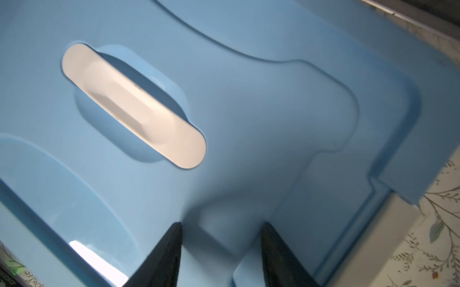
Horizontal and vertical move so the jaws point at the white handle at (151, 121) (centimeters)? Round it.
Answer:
4 left, 5 up
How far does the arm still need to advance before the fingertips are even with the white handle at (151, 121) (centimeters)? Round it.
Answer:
3
